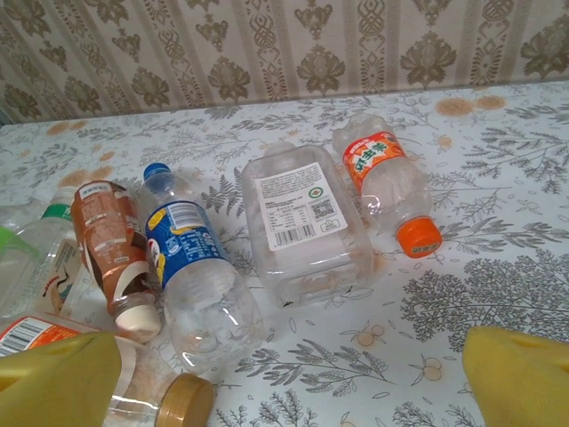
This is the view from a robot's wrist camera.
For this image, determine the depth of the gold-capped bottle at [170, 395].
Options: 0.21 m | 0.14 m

0.21 m

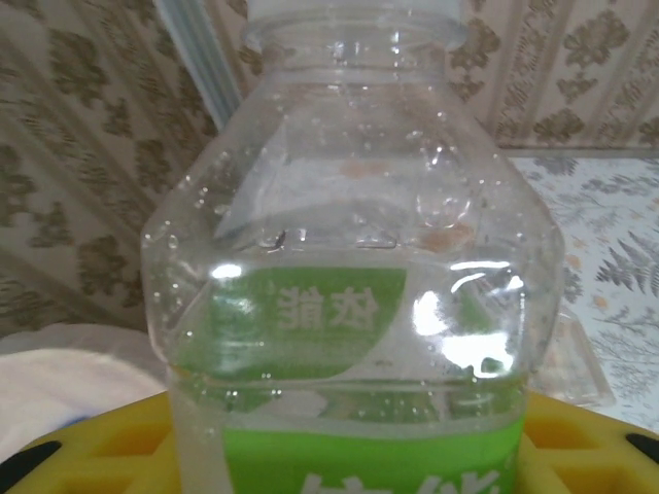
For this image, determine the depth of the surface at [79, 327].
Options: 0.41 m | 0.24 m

0.24 m

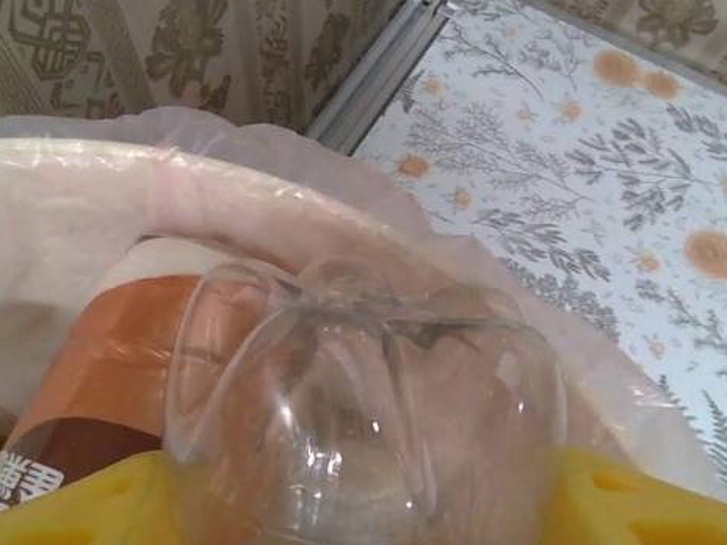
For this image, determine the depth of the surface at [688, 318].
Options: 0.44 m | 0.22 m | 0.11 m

0.44 m

